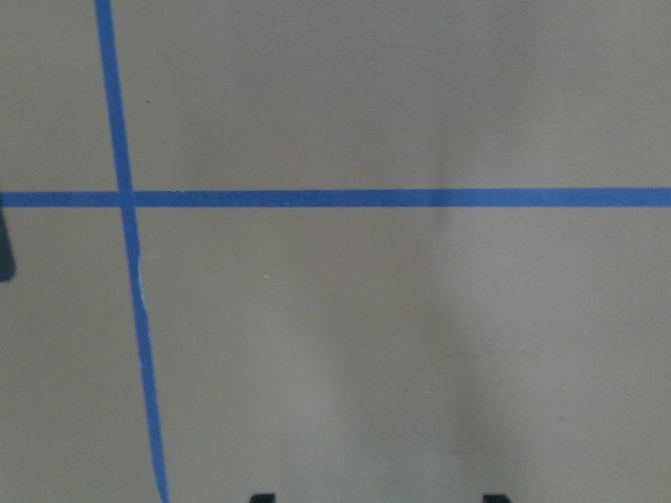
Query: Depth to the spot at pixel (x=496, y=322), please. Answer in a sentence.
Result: The scene depth at the spot at pixel (x=496, y=322) is 0.278 metres.
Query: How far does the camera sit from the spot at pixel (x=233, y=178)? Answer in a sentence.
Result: The distance from the camera to the spot at pixel (x=233, y=178) comes out to 0.282 metres.
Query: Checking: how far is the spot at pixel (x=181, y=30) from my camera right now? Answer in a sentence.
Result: The distance between the lens and the spot at pixel (x=181, y=30) is 0.264 metres.
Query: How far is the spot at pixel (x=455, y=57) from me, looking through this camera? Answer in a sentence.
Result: By my estimate, the spot at pixel (x=455, y=57) is 0.243 metres from the camera.
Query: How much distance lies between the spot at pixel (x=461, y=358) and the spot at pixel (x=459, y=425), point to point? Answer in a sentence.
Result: A string stretched from the spot at pixel (x=461, y=358) to the spot at pixel (x=459, y=425) would measure 0.046 metres.
